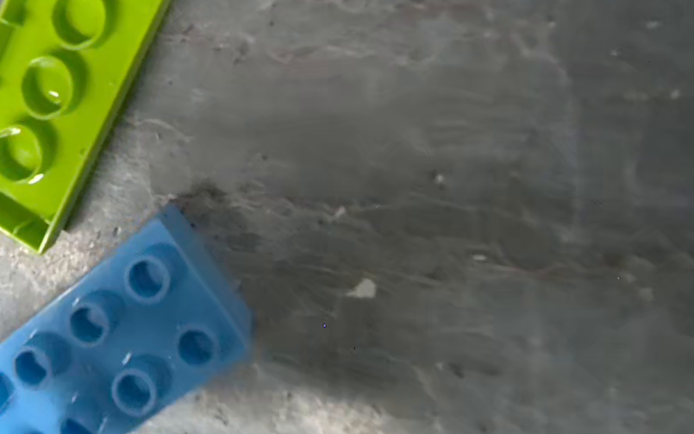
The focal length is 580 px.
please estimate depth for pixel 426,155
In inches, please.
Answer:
Approximately 5.4 in
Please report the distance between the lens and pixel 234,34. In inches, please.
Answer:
Approximately 5.0 in
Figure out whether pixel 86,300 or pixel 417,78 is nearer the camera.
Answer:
Pixel 86,300
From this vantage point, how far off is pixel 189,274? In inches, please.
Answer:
Approximately 4.5 in
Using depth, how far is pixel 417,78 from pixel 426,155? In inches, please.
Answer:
Approximately 0.6 in
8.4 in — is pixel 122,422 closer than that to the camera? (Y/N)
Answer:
Y
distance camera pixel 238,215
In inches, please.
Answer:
Approximately 5.3 in
